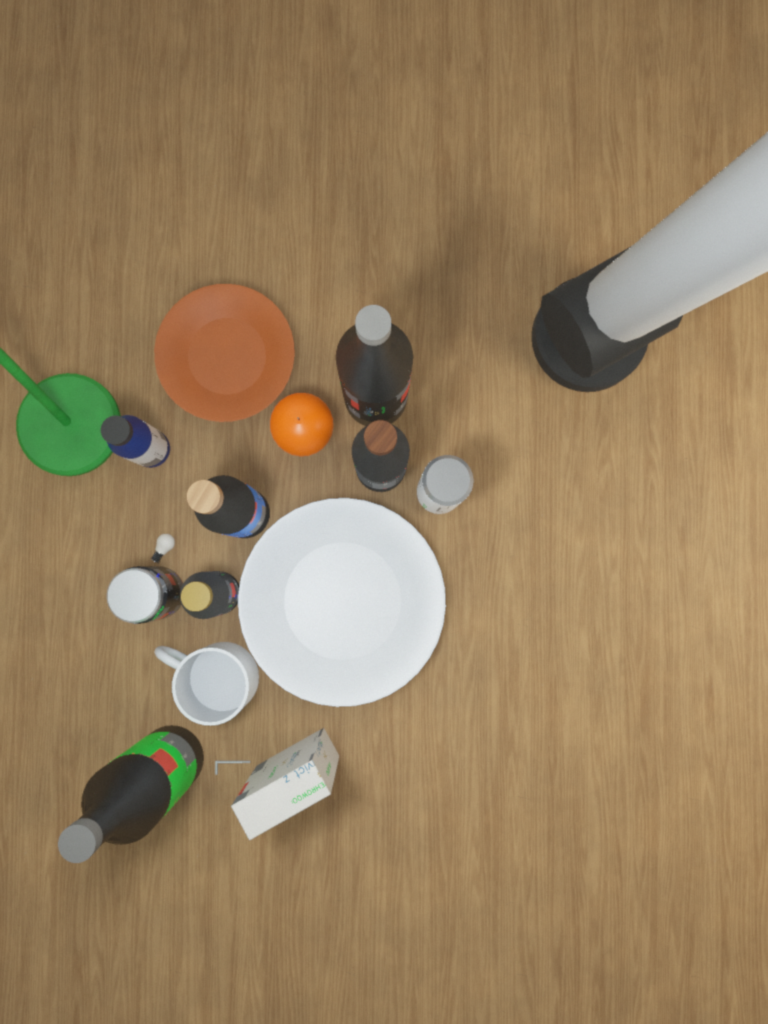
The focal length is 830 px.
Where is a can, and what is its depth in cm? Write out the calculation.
Pixel: (444, 484)
Endpoints: (426, 466), (461, 501)
Apparent span = √((461 - 426)² + (501 - 466)²) = 49 px
Actual span ≈ 5.1 cm
Distance from the camera = focal length · actual span / apparent span = 830 · 5.1 / 49 = 86.4 cm
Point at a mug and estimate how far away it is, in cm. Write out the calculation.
Pixel: (212, 681)
Endpoints: (172, 686), (258, 680)
Apparent span = √((258 - 172)² + (686 - 680)²) = 86 px
Actual span ≈ 9.3 cm
Distance from the camera = focal length · actual span / apparent span = 830 · 9.3 / 86 = 89.8 cm
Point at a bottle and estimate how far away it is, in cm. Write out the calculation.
Pixel: (229, 506)
Endpoints: (215, 532), (240, 481)
Apparent span = √((240 - 215)² + (532 - 481)²) = 57 px
Actual span ≈ 5.7 cm
Distance from the camera = focal length · actual span / apparent span = 830 · 5.7 / 57 = 83.0 cm
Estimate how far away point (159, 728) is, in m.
0.96
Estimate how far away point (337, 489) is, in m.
0.99
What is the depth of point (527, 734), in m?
0.97
